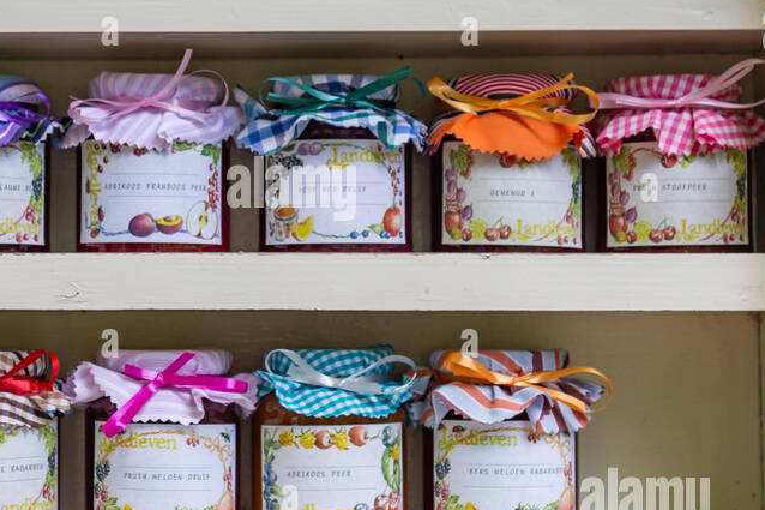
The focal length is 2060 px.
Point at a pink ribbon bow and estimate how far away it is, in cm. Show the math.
Pixel: (161, 383)
Edges: (102, 425), (242, 379)
Apparent span = sqrt((242 - 102)**2 + (425 - 379)**2) = 147 px
True span ~ 7.5 cm
Depth = focal length * true span / apparent span = 2060 * 7.5 / 147 = 105.1 cm
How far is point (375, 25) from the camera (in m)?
1.05
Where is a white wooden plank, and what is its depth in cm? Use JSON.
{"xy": [230, 283], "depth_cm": 104.7}
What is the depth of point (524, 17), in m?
1.05
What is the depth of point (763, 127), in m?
1.08
